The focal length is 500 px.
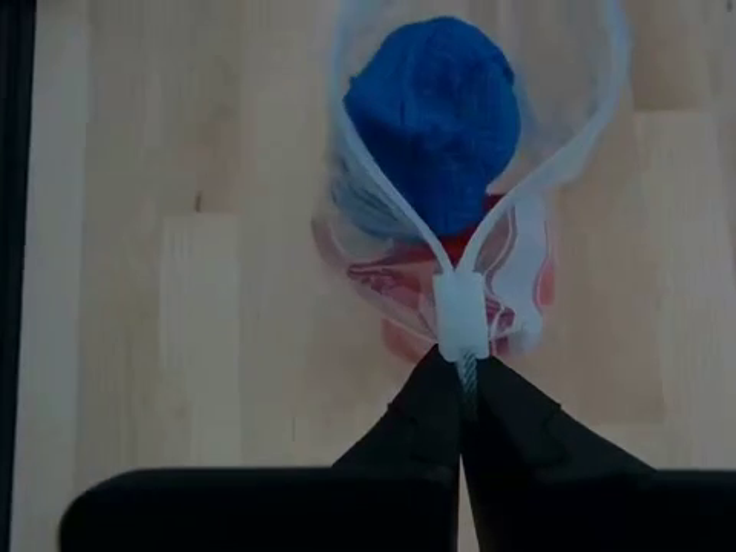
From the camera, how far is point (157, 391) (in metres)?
0.250

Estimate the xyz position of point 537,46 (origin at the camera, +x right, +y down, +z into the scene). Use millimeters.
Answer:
(93, -126, 265)

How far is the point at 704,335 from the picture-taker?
0.225 metres

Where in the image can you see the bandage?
(433, 112)

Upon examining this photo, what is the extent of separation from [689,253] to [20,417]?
337 mm

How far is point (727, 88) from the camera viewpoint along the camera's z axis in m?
0.248

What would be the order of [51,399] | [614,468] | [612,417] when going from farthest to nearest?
[51,399], [612,417], [614,468]

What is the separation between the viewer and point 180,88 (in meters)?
0.285

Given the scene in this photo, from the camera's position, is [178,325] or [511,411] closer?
[511,411]

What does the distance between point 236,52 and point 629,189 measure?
22.5 cm

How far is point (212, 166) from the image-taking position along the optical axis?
27.3cm

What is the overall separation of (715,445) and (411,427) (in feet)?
0.735

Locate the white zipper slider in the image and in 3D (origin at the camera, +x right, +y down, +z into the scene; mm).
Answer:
(460, 319), at (17, 8, 92)

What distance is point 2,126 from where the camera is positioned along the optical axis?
29.1 centimetres

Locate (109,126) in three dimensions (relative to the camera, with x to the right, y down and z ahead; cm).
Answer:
(-14.2, -8.3, 28.6)

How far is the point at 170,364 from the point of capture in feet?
0.824

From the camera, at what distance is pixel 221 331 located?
0.251 meters

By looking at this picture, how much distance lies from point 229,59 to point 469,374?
0.260 m

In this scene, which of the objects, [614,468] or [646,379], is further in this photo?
[646,379]
